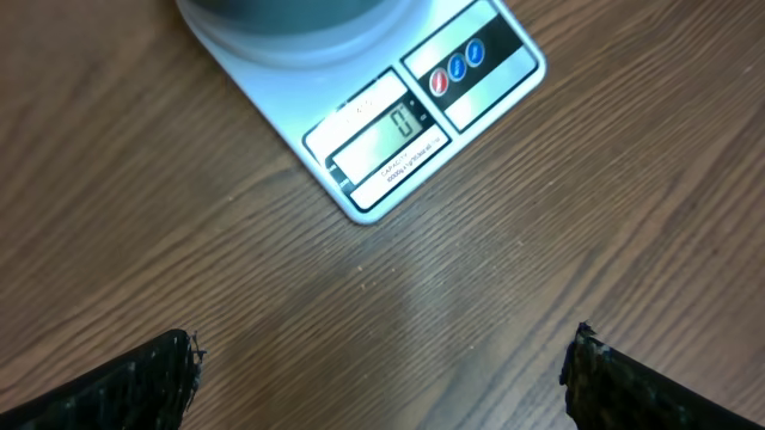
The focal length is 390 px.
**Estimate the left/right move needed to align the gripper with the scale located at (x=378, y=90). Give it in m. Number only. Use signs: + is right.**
-0.003

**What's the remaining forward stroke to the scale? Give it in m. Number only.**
0.158

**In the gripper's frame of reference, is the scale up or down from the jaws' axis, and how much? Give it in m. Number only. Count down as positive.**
-0.039

